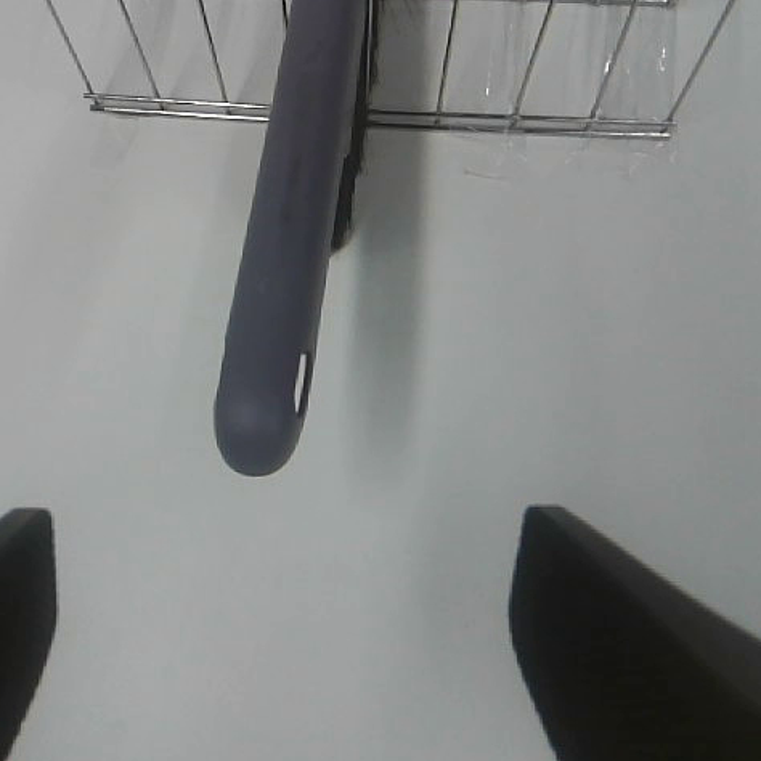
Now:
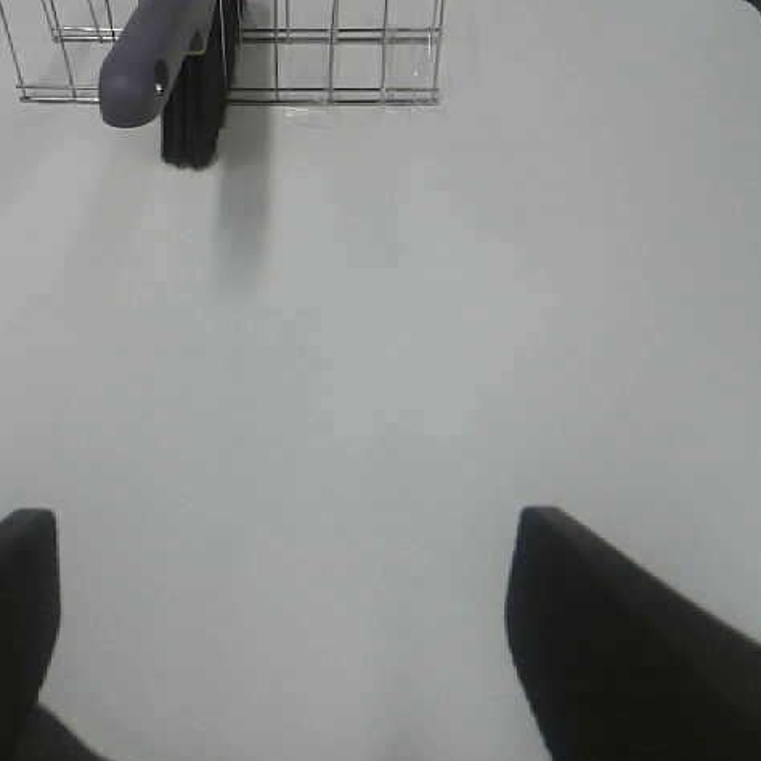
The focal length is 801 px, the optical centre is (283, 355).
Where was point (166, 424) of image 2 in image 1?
[290, 682]
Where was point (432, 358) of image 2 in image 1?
hidden
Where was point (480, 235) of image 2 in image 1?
[710, 404]
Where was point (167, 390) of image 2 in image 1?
[292, 631]
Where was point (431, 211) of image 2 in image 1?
[644, 354]
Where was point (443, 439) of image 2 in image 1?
hidden
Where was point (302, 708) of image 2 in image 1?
out of view
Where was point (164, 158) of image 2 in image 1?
hidden
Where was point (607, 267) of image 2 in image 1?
out of view
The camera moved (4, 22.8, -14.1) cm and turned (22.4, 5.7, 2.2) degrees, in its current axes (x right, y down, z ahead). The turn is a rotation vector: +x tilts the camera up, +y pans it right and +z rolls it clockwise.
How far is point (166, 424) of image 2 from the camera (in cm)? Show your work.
Match in image 1: (290, 682)
Lens distortion: small
With the camera's turn undone = (290, 682) rotated by (-22.4, -5.7, -2.2) degrees = (223, 1149)
Parallax in y = 1149 - 424 = 725 px
Pixels from centre = 1149 - 355 = 794 px
Depth = (focal length · move down - pixels from centre · move ahead) / parallax = (801 · 22.8 - 794 · (-14.1)) / 725 = (18262.8 - (-11195.4)) / 725 = 29458.2 / 725 = 40.6 cm
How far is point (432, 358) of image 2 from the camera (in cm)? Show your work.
Match in image 1: hidden, so can't triangulate
Depth by eye ≈ 42.9 cm
